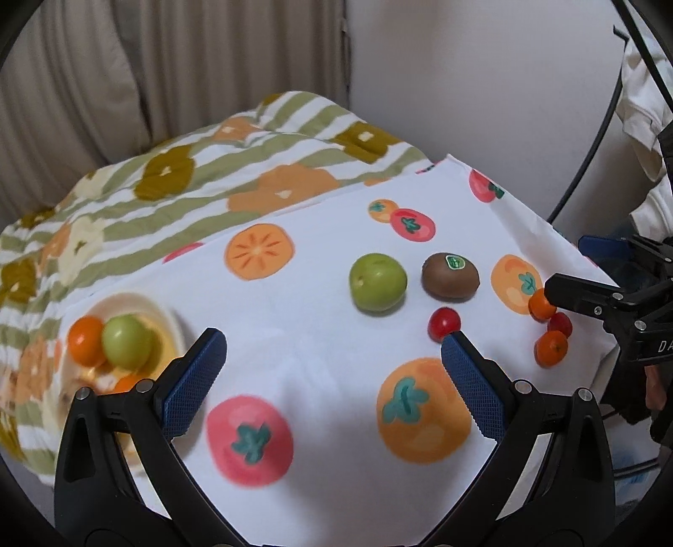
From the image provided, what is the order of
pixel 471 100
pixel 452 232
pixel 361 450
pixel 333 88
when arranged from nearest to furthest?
pixel 361 450, pixel 452 232, pixel 471 100, pixel 333 88

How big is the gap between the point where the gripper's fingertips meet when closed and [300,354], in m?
0.10

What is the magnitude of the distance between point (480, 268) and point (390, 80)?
101.4 cm

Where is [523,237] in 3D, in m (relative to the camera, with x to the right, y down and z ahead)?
(0.256, -0.028, 0.285)

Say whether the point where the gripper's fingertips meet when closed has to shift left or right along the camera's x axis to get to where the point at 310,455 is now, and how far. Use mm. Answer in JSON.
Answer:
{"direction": "left", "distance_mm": 19}

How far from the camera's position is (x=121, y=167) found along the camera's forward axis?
715mm

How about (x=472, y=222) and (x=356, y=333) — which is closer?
(x=356, y=333)

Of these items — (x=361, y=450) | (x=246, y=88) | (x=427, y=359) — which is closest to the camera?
(x=361, y=450)

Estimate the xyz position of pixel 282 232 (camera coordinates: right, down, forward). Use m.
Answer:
(-0.064, -0.031, 0.312)

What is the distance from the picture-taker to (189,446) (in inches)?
6.03

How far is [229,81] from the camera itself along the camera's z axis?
92.6 centimetres

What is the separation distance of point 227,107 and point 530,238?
128.1cm

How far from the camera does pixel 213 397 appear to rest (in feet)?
0.61

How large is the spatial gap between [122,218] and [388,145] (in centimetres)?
85.3

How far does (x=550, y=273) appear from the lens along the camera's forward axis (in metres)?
0.25

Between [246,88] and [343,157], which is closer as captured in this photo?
[343,157]

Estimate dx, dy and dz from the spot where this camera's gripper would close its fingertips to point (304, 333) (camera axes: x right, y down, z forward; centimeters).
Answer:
(-2.8, 3.4, 9.9)

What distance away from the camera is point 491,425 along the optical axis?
0.06 m

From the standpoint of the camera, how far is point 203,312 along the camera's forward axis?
0.786 feet

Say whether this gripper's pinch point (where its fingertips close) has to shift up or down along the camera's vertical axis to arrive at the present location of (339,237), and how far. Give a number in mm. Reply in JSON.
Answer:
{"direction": "up", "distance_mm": 59}

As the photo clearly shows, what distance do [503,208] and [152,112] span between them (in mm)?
1230

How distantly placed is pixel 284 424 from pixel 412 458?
4.24 inches

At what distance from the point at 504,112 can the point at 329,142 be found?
0.58m

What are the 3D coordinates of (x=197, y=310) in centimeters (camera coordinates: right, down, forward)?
(-14.4, 5.5, 24.1)

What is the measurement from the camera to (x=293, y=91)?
902 mm

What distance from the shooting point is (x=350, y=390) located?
196 millimetres

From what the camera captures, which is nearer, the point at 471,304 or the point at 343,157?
the point at 471,304
